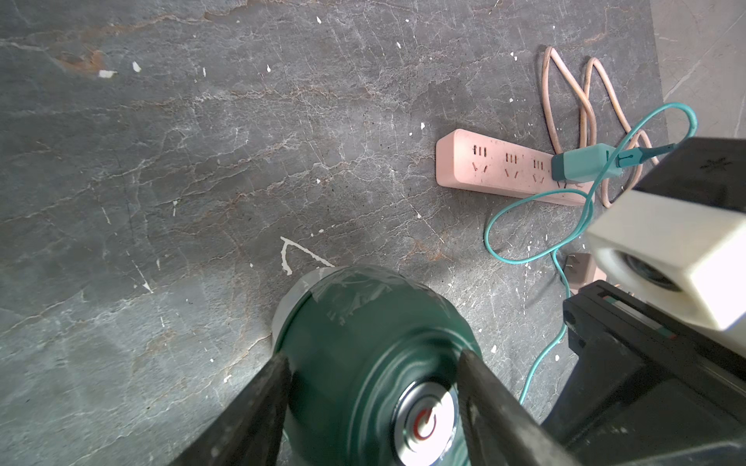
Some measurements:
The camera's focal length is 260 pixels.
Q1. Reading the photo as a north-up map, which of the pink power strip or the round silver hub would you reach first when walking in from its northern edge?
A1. The pink power strip

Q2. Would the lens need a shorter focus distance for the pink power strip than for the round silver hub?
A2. No

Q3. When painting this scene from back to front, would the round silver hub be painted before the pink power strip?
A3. No

